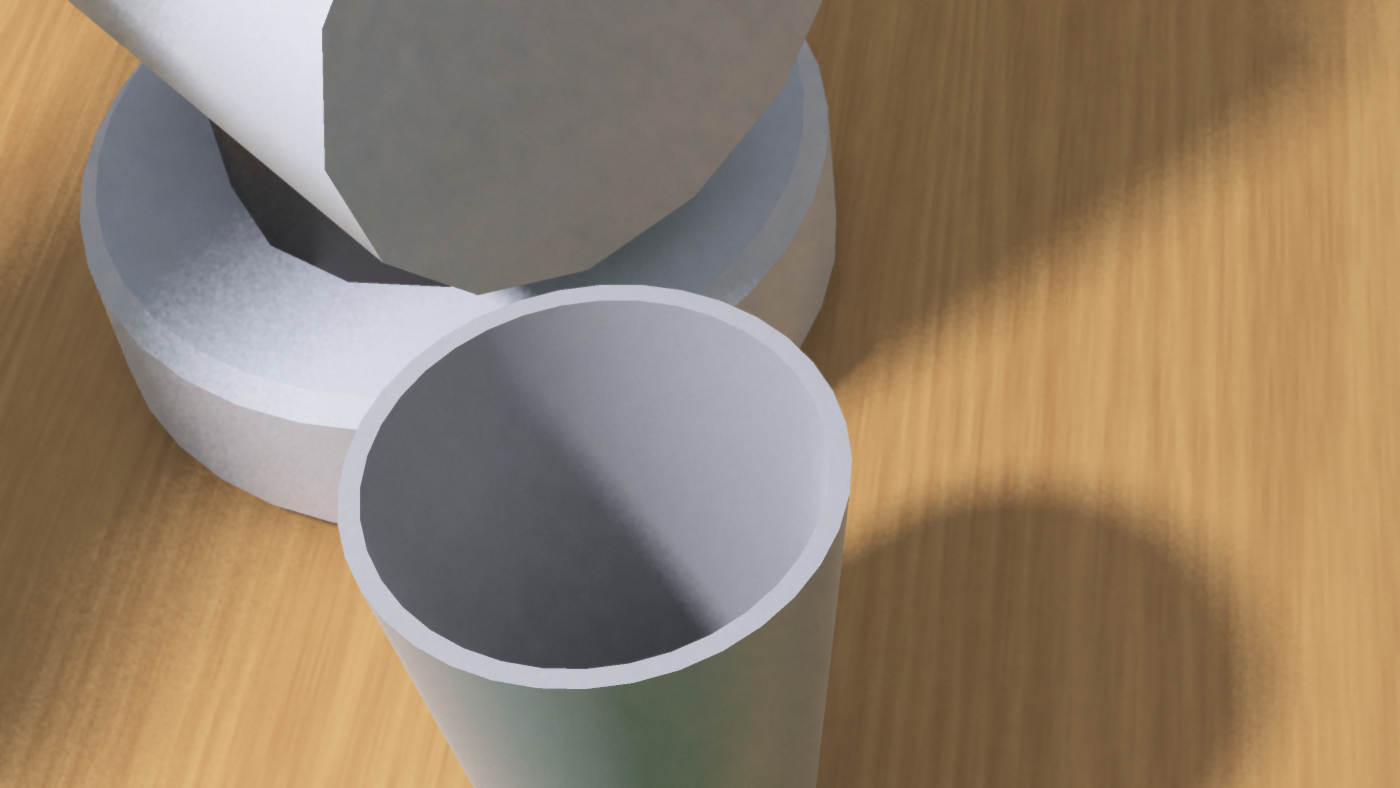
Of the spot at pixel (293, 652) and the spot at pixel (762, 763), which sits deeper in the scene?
the spot at pixel (293, 652)

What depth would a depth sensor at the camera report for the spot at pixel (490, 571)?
14.8 inches

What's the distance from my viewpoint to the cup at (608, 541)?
15.2 inches

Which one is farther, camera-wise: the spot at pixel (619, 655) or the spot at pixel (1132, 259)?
the spot at pixel (1132, 259)

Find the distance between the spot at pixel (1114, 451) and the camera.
17.1 inches

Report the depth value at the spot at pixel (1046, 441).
17.3 inches

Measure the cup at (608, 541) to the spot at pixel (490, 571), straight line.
0.8 inches

